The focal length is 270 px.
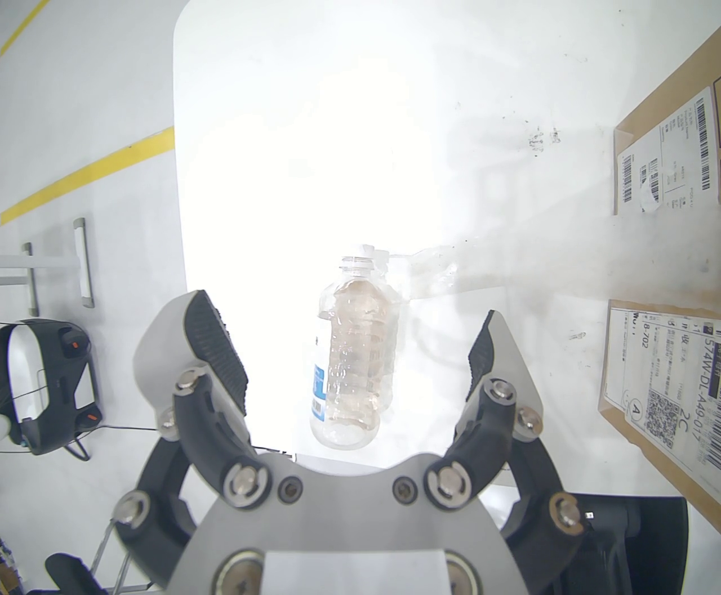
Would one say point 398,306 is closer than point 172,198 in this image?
Yes

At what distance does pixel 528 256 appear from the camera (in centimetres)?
22.8

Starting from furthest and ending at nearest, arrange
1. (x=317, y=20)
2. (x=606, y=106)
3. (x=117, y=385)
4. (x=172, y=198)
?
1. (x=117, y=385)
2. (x=172, y=198)
3. (x=317, y=20)
4. (x=606, y=106)

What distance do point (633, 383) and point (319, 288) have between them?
267 millimetres

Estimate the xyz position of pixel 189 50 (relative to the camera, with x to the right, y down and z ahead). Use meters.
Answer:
(-0.207, -0.321, 0.318)

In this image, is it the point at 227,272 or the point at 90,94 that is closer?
the point at 227,272

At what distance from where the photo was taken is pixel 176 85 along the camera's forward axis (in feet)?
1.074

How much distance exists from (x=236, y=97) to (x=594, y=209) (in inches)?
15.05

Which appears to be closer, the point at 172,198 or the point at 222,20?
the point at 222,20

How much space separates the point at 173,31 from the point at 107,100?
505 mm

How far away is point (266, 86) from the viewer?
289 mm

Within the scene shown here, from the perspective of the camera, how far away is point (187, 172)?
1.089 feet

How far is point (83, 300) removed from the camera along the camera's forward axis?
135.6 centimetres

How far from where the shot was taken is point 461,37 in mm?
226

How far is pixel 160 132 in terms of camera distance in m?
1.143

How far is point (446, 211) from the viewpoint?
9.66 inches

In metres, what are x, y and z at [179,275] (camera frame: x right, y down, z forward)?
(-0.760, -0.110, 1.176)

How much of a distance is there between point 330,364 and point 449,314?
120 millimetres

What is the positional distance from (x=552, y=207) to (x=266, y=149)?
290 millimetres

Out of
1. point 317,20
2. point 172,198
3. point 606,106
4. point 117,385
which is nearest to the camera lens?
point 606,106

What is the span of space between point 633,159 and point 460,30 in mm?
185

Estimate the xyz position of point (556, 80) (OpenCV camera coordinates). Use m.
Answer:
(0.173, -0.185, 0.208)

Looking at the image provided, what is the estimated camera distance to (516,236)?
229 millimetres
